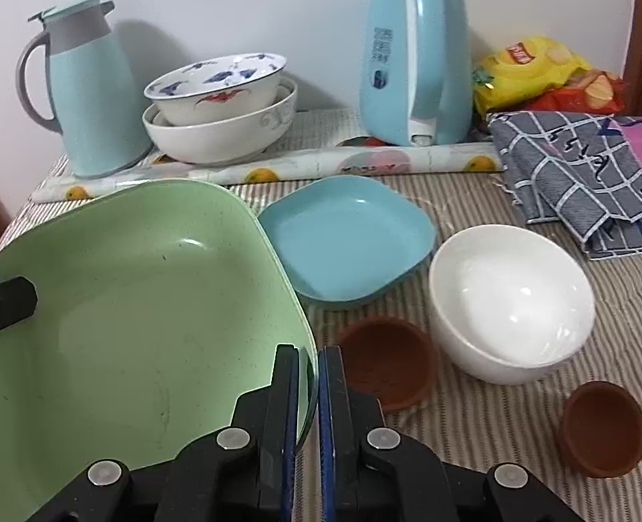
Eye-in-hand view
As seen in the photo, which lies farther from the camera: the plain white bowl located at x=514, y=306 or the light-blue plate located at x=347, y=242?
The light-blue plate sits farther back.
i need the depth for the spot at x=290, y=33
Give it in metres.
Its depth is about 0.515 metres.
Which one is closer up, the spot at x=516, y=105 or the spot at x=523, y=351?
That would be the spot at x=523, y=351.
How much distance separates the camera from the large pale-green rounded-square plastic plate located at x=139, y=326 in metres?
Estimated at 0.162 metres.
